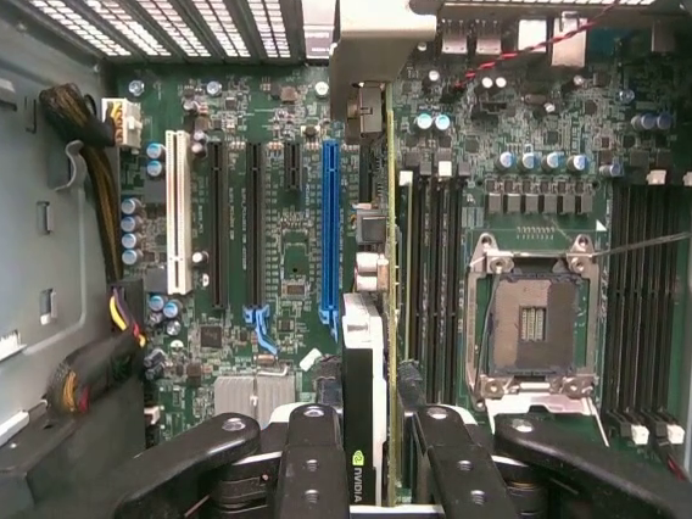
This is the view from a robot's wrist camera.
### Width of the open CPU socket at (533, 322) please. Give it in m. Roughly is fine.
Around 0.08 m, I'd say.

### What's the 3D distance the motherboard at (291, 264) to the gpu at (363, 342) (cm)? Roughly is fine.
About 14 cm, straight-line.

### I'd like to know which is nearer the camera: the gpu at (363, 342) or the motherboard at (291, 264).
I'd say the gpu.

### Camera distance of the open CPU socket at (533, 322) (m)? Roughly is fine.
I'd estimate 0.27 m.

